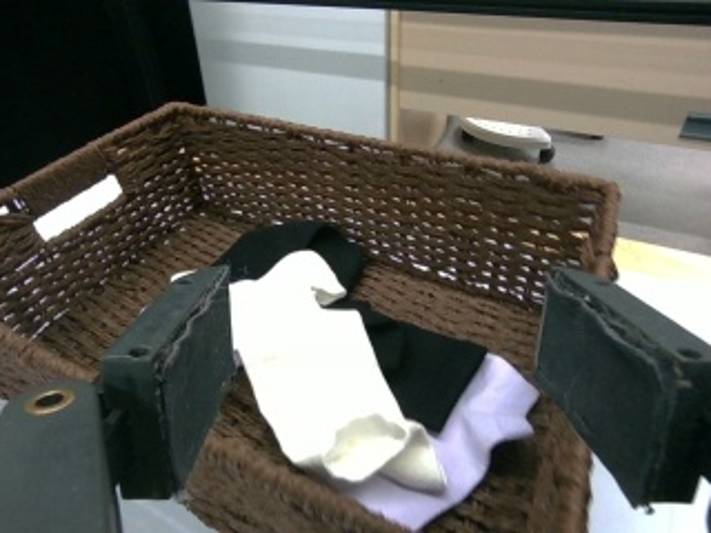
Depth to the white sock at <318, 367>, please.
Approximately 30.0 cm
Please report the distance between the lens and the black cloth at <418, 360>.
Approximately 32.9 cm
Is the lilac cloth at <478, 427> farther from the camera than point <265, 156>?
Nope
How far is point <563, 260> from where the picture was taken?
Approximately 35.1 cm
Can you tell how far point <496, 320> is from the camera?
Approximately 37.3 cm
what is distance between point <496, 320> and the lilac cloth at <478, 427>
Approximately 11.0 cm
